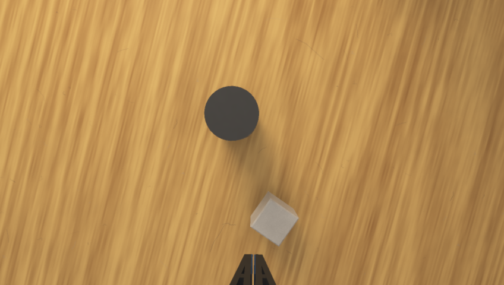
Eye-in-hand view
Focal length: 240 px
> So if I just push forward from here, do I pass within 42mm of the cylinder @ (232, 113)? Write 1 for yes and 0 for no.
0
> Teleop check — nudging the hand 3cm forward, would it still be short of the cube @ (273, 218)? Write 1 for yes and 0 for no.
1
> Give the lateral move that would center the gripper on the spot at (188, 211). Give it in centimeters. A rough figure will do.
7cm left, approximately.
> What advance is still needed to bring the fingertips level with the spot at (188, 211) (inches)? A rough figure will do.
Looks like 4in.
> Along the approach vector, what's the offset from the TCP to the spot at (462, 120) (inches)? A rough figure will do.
4in along the approach axis.
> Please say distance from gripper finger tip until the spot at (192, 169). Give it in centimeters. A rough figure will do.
Around 13cm, I'd say.
